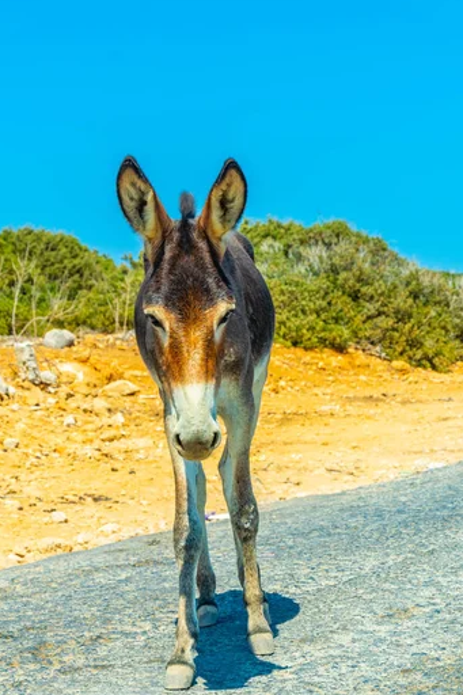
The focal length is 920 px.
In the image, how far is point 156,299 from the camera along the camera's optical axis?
4.67 m

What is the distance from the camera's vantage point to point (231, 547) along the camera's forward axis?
8666 mm

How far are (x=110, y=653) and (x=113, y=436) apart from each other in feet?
28.8

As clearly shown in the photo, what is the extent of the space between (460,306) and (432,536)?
19698mm

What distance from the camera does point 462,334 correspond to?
26.5 meters

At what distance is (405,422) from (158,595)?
9848mm

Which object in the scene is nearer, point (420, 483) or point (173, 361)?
point (173, 361)

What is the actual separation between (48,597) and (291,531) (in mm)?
2630

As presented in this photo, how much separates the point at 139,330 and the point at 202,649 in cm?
226

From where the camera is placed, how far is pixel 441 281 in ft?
90.5

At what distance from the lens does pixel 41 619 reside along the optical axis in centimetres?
657

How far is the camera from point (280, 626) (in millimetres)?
5934

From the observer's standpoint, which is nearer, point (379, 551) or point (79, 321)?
point (379, 551)

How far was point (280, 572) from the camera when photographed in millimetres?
7313

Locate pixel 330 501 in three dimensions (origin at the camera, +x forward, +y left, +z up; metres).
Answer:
(10.50, -1.14, -1.77)

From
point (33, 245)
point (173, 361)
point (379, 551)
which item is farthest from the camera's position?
point (33, 245)

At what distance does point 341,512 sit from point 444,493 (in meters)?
1.18

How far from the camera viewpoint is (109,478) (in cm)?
1240

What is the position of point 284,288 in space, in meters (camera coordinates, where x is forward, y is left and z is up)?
(25.08, -1.45, 1.62)

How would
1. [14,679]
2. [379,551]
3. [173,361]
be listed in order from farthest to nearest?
[379,551]
[14,679]
[173,361]

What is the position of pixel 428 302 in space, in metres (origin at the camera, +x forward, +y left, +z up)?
(26.88, -5.78, 1.34)

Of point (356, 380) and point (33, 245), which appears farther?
point (33, 245)

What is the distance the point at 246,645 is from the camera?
567 centimetres
